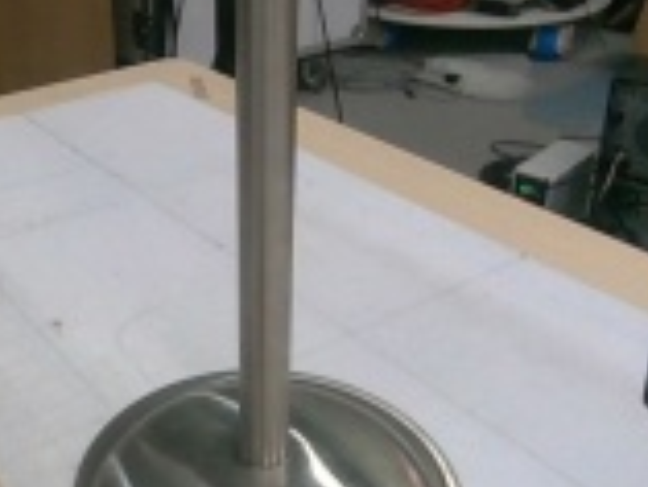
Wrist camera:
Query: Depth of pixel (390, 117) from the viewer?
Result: About 2545 mm.
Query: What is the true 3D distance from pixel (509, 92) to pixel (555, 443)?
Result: Roughly 2427 mm in a straight line.
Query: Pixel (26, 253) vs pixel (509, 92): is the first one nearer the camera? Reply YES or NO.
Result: YES
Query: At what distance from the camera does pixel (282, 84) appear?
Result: Approximately 270 mm.
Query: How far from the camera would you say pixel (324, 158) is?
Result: Roughly 666 mm.
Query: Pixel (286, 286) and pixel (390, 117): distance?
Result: Approximately 2273 mm.
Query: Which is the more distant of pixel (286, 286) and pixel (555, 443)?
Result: My answer is pixel (555, 443).
